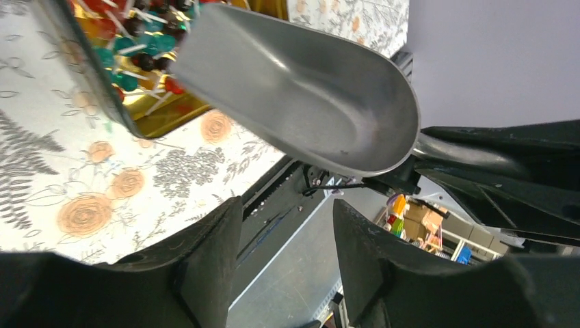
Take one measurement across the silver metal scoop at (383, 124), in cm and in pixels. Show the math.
True span ≈ 18.8 cm
Opposite edges: (185, 41), (495, 171)
Span in the image = √((495 − 185)² + (171 − 41)²) = 336 px
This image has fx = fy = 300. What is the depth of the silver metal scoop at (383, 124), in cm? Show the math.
Distance from the camera = focal length × true span ÷ span in the image = 300 × 18.8 ÷ 336 = 16.8 cm
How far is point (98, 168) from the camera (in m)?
0.245
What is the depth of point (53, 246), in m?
0.238
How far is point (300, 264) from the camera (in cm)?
58.7
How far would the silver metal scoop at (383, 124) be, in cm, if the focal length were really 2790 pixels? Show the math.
Distance from the camera = focal length × true span ÷ span in the image = 2790 × 18.8 ÷ 336 = 156.1 cm
